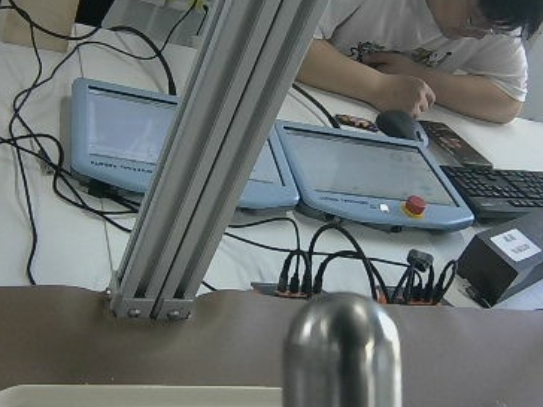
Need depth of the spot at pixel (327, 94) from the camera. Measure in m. Approximately 1.279 m.
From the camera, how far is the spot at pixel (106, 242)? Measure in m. Approximately 0.784 m.
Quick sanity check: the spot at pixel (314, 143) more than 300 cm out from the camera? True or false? False.
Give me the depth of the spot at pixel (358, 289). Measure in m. Approximately 0.848 m.
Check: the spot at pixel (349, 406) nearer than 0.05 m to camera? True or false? False.
